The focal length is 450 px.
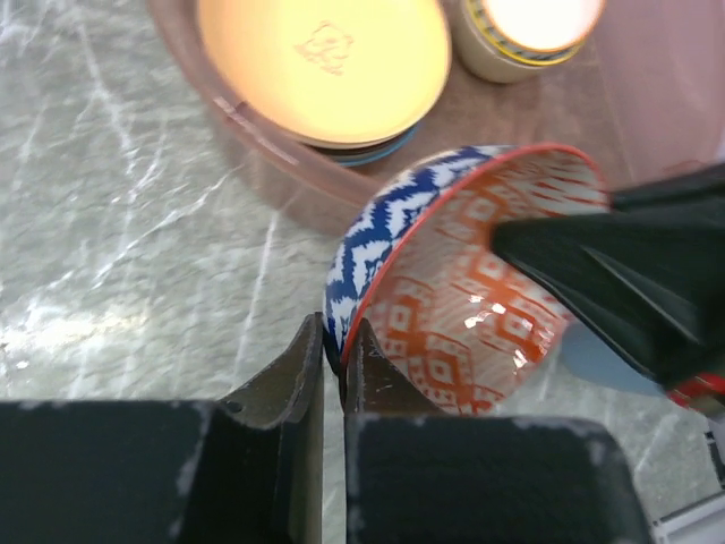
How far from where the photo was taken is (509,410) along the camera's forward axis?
39.7cm

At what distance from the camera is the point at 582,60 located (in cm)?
50.4

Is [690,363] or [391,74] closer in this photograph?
[690,363]

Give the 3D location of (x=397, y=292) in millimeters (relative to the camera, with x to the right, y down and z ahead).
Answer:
(14, 7, 174)

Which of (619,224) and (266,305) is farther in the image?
(266,305)

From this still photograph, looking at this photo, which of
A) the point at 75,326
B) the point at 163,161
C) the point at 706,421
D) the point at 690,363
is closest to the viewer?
the point at 690,363

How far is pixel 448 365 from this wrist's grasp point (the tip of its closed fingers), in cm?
5.9

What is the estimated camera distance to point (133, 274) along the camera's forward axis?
1.072 ft

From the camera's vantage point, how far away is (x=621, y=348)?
165 millimetres

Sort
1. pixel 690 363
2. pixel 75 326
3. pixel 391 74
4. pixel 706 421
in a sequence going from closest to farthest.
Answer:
pixel 690 363, pixel 75 326, pixel 391 74, pixel 706 421

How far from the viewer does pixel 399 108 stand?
366mm

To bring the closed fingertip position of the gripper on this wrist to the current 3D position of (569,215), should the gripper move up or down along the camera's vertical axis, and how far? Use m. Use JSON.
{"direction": "up", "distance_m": 0.040}

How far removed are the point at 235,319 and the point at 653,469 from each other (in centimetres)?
42.6

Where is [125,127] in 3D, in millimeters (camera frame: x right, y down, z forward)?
(-184, -115, 344)

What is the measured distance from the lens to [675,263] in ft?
0.48

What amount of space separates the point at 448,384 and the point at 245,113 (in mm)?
153

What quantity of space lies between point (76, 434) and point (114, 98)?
38.7 centimetres

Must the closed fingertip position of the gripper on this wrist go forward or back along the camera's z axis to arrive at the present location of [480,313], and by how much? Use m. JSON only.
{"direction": "forward", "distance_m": 0.040}

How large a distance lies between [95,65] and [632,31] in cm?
56.7

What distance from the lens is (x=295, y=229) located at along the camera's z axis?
1.210 ft

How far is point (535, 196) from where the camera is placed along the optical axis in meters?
0.17

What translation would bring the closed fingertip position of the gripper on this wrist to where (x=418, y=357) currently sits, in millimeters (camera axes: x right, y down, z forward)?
(30, 16, 33)

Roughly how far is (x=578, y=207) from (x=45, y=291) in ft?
1.10

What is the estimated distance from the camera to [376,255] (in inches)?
4.46

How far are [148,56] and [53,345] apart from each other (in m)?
0.24

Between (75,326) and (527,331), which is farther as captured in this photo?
(75,326)

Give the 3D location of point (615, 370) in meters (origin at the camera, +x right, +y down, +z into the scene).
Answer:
(0.210, 0.078, 0.362)
